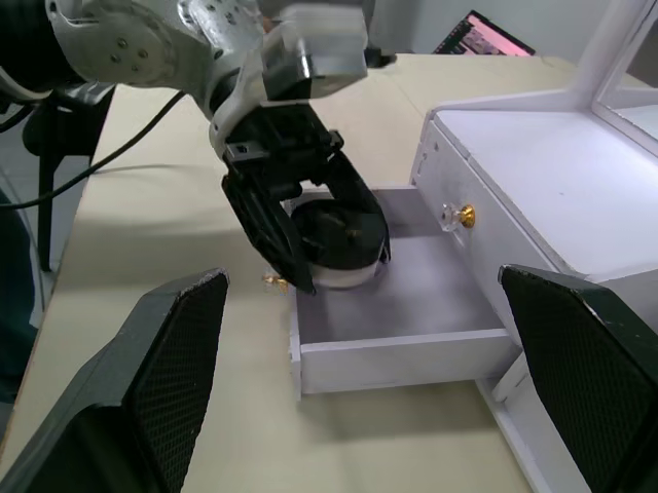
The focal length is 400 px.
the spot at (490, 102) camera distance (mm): 277
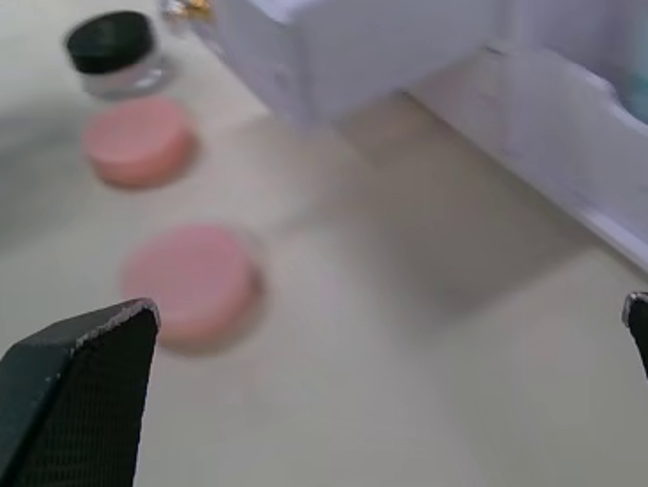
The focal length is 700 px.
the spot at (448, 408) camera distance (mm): 238
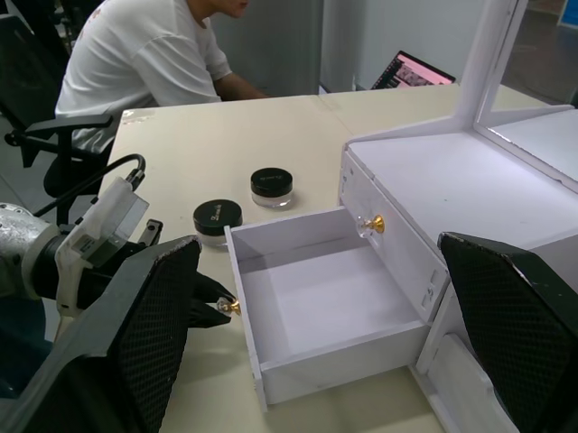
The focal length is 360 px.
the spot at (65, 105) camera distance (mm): 1005
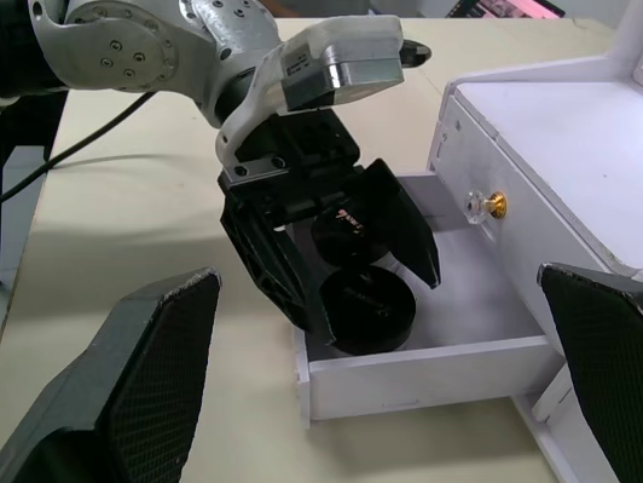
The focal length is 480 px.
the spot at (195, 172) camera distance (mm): 388
